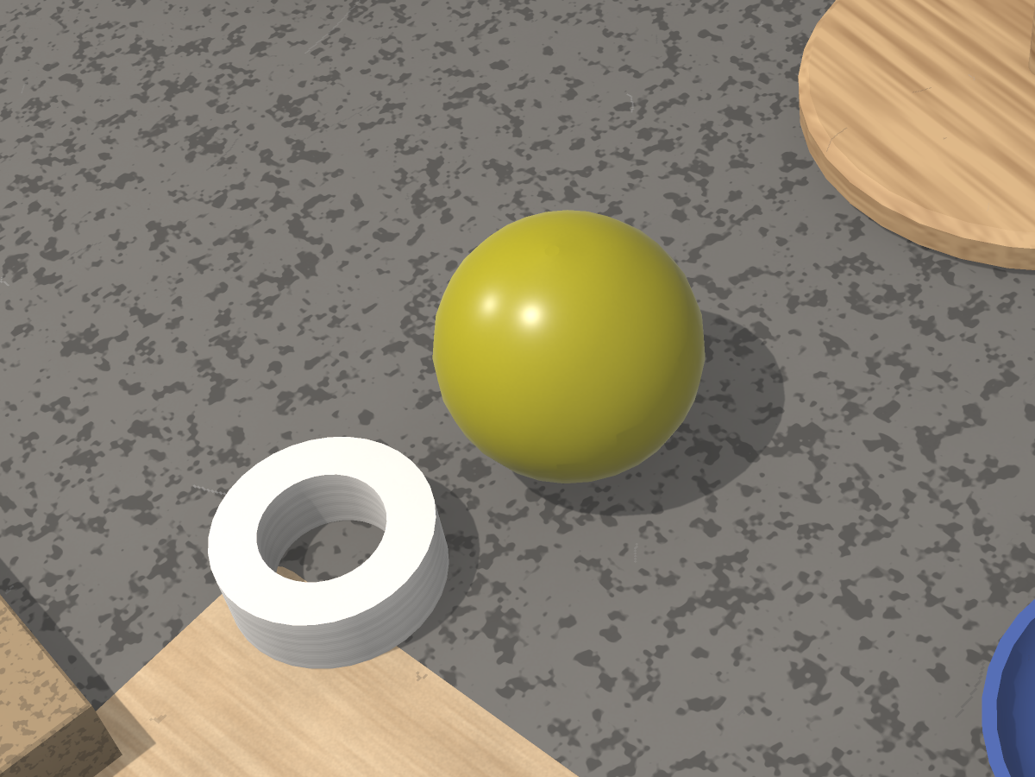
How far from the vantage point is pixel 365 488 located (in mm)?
433

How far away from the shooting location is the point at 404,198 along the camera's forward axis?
525mm

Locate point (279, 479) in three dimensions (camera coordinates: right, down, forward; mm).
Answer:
(-59, 23, 435)

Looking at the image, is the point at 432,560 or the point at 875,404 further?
the point at 875,404

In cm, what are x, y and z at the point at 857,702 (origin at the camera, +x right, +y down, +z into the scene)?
(7.6, 7.0, 39.5)

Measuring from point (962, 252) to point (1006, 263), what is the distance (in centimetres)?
1.2

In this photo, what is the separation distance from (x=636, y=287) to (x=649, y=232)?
0.326 ft

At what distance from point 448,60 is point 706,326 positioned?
146 mm

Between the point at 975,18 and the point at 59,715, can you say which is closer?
the point at 59,715

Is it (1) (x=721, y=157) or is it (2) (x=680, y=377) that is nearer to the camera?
(2) (x=680, y=377)

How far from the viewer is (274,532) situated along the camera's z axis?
0.44m

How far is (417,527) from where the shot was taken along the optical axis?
0.42m

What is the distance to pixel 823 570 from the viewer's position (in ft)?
1.37

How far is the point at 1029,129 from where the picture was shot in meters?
0.49

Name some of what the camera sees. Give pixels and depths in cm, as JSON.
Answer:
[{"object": "ball", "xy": [568, 346], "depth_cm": 39.8}]

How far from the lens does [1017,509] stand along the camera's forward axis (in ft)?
1.39

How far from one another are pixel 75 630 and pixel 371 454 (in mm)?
86

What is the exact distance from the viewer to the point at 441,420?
1.529ft
